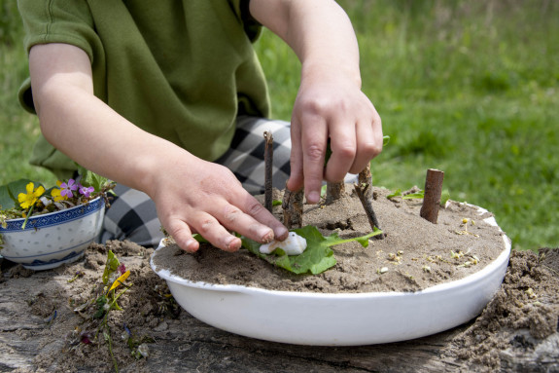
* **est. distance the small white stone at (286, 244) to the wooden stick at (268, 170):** 94 millimeters
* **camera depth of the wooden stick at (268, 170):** 825 millimeters
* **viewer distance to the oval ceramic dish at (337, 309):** 714 millimeters
